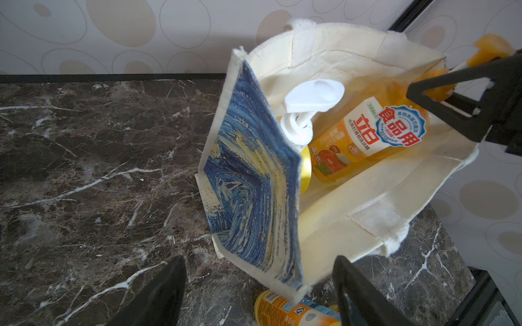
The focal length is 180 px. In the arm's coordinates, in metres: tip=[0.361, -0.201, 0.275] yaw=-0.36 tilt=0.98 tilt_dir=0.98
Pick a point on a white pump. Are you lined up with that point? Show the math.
White pump: at (316, 95)
Spot straight below the gripper: (211, 264)
Offset right in the image ≈ 0.035 m
Offset up in the image ≈ 0.098 m
Image right, in the arm's axes = (cos(yaw), sin(yaw)) = (cos(-0.36), sin(-0.36)) = (0.936, -0.352)
Image up, in the arm's axes = (-sin(yaw), cos(yaw)) = (0.352, 0.936)
Move = offset right × image right + offset up × image up = 0.035 × (0.936, -0.352) + 0.098 × (0.352, 0.936) = (0.067, 0.079) m
Goal = tip + move = (0.361, -0.201) + (0.067, 0.079) = (0.428, -0.122) m
Length of the move = √(0.067² + 0.079²) = 0.104 m
Lined up (within 0.02 m)? 0.104 ≥ 0.02, so no
